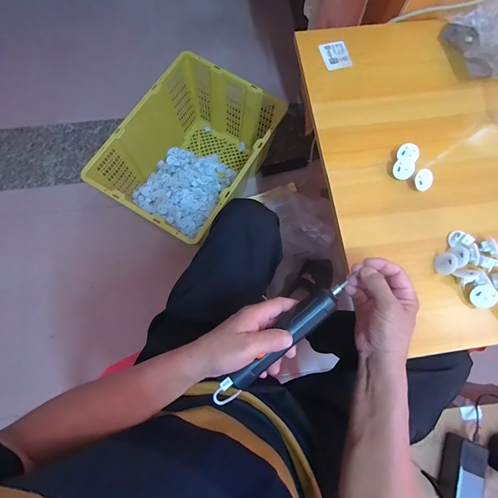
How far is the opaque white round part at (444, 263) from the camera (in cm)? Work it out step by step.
Edge pixels: (432, 263), (458, 263)
Real size ≈ 3.8 cm
Size in pixels = 458 − 432 = 26 px
Focal length ≈ 290 px
Depth = focal length × real size / size in pixels = 290 × 3.8 / 26 = 42.4 cm
